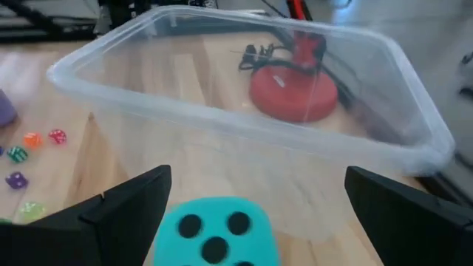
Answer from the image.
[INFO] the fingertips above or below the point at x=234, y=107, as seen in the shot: below
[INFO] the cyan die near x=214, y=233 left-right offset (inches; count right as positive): -1
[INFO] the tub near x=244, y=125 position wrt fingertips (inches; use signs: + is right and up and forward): 0, 1, 1
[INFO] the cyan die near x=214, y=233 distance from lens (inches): 6
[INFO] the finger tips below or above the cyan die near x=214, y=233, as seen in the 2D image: above
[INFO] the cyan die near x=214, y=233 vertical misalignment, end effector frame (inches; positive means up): -2
